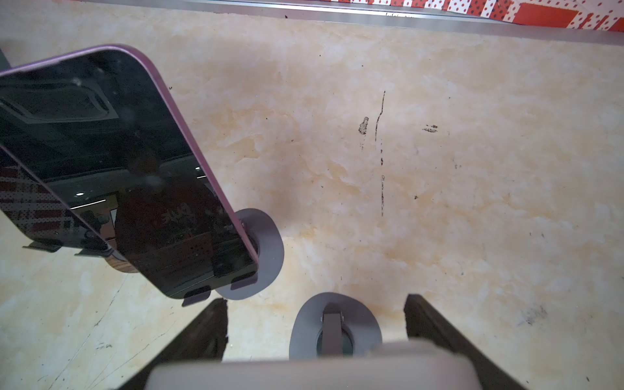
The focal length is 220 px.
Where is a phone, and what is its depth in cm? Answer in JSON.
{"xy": [96, 133], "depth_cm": 9.8}
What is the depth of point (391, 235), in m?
0.226
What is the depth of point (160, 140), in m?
0.105
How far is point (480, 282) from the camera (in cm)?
20.8
